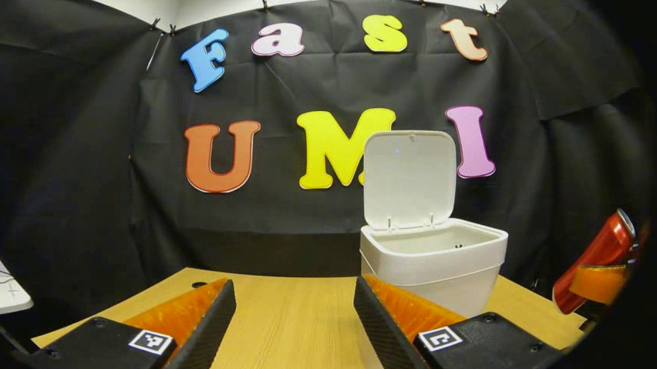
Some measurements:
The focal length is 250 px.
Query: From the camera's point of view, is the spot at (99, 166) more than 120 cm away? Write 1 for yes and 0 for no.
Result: 0
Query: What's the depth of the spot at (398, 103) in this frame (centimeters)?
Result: As far as I can tell, the spot at (398, 103) is 80.9 cm from the camera.
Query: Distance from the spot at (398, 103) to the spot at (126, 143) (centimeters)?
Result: The spot at (398, 103) lies at a distance from the spot at (126, 143) of about 107.9 cm.
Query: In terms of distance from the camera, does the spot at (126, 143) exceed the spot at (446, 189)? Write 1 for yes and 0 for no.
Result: 1
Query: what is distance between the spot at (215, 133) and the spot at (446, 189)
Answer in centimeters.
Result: The distance of the spot at (215, 133) from the spot at (446, 189) is about 77.1 cm.
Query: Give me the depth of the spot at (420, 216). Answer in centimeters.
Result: The spot at (420, 216) appears at a camera distance of 43.6 cm.
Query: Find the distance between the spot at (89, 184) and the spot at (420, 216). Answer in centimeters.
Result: Between the spot at (89, 184) and the spot at (420, 216), the distance is 102.2 cm.
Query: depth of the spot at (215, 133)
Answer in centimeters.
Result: Looking through the camera, the spot at (215, 133) is about 81.3 cm away.
